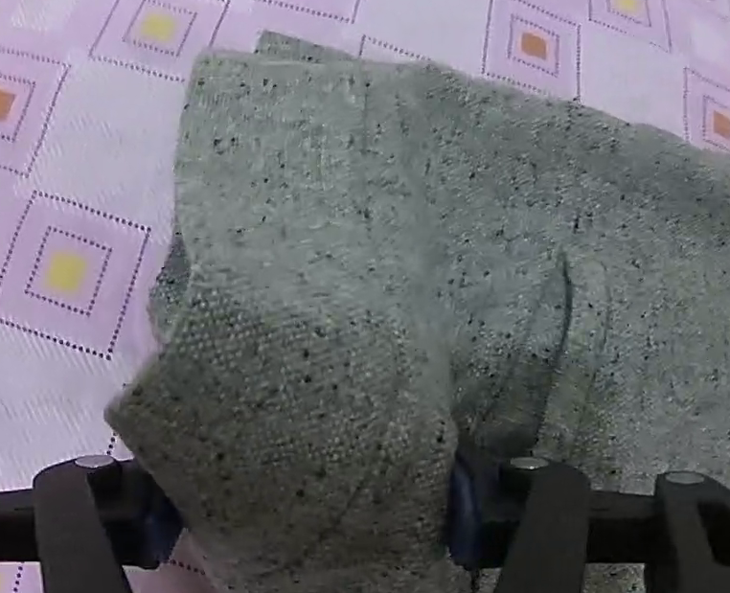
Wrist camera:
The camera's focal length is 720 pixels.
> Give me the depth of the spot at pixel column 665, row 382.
around 166 mm
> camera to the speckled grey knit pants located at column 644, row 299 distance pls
around 172 mm
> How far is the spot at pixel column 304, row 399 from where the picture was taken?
around 115 mm
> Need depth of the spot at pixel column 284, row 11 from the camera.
around 202 mm
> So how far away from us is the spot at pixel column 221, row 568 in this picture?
around 122 mm
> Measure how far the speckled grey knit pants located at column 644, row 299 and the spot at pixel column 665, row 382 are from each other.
around 21 mm
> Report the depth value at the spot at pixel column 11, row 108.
around 176 mm
